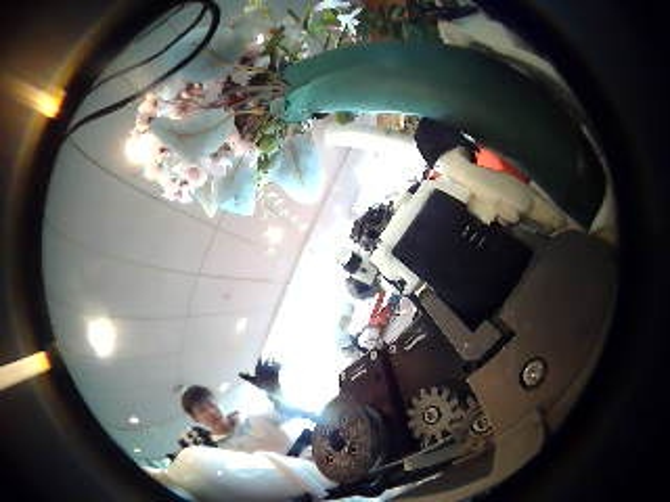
Depth-wise, of point (x=367, y=172) and point (x=329, y=128), the nearer is point (x=329, y=128).
Depth-wise, of point (x=193, y=275) and point (x=243, y=304), the nearer is point (x=193, y=275).
Depth-wise, of point (x=193, y=323) and point (x=220, y=323), the nearer is point (x=193, y=323).
Point (x=220, y=323) and point (x=329, y=128) sit about 3.98 meters from each other.
Point (x=252, y=291) lies at roughly 2.47 meters from the camera.
